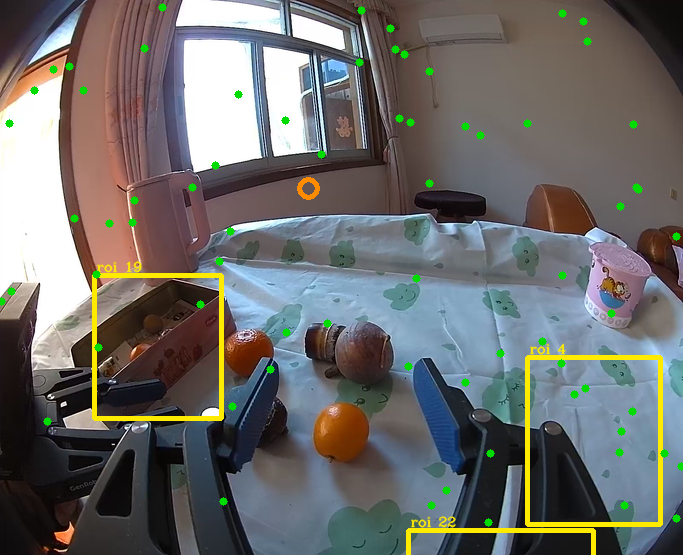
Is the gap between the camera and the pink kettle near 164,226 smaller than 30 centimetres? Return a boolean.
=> False
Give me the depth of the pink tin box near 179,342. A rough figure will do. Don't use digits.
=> Twenty-two centimetres.
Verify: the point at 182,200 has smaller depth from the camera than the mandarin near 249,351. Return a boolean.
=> False
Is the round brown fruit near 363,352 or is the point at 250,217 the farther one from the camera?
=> The point at 250,217.
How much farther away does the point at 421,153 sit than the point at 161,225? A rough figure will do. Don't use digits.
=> One hundred seventy-eight centimetres.
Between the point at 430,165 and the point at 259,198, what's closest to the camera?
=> The point at 259,198.
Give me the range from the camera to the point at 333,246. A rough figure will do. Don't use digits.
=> Forty-one centimetres.
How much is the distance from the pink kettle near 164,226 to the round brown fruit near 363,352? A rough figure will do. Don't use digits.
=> Forty-six centimetres.
